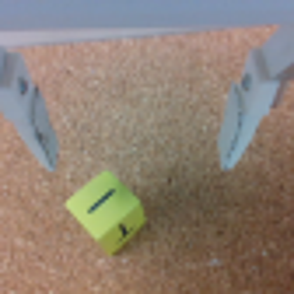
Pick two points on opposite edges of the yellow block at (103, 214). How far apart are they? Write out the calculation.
Real span ≈ 3.2 cm
Opposite edges: (87, 230), (127, 191)
Span in the image = √((127 - 87)² + (230 - 191)²) = 56 px
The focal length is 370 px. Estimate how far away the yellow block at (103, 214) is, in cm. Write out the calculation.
Depth = focal length · real span / span in the image = 370 · 3.2 / 56 = 21.1 cm
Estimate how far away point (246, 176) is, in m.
0.259
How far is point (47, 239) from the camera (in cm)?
25.0
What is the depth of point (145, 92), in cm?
30.7
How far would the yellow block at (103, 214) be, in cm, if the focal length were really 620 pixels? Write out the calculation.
Depth = focal length · real span / span in the image = 620 · 3.2 / 56 = 35.4 cm
